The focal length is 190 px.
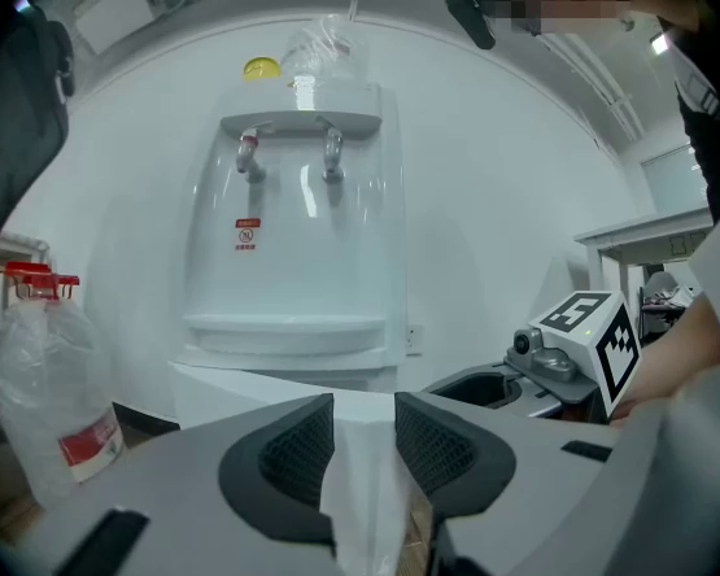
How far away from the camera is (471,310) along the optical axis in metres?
0.543

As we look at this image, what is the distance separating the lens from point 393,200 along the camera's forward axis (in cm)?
23.4

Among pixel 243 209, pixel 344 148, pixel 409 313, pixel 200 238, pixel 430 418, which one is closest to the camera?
pixel 430 418

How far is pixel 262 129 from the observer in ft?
0.750

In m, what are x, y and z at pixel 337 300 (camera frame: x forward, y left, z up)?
(0.241, 0.027, -0.015)

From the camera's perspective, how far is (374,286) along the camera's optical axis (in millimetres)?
237

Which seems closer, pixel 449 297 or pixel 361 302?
pixel 361 302

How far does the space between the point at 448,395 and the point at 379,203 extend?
0.757ft

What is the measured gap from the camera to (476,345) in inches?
21.10

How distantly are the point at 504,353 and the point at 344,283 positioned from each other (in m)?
0.632

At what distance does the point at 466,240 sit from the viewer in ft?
1.844

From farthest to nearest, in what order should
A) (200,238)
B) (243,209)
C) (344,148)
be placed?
(344,148)
(243,209)
(200,238)

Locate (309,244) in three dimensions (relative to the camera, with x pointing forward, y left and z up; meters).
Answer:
(0.243, 0.064, 0.056)

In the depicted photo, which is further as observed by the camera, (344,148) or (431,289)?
(431,289)

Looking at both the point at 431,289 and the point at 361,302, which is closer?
the point at 361,302

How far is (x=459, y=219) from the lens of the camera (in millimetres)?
566

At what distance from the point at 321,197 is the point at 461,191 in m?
0.548

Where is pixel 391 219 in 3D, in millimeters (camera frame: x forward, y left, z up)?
(232, -38, 84)

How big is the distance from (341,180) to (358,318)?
19.0 cm

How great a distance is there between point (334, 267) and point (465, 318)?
469 mm

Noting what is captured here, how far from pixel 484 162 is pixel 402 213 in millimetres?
688

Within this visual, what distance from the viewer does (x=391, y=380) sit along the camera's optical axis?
25.1 cm

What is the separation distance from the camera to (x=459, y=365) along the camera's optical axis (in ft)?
1.712
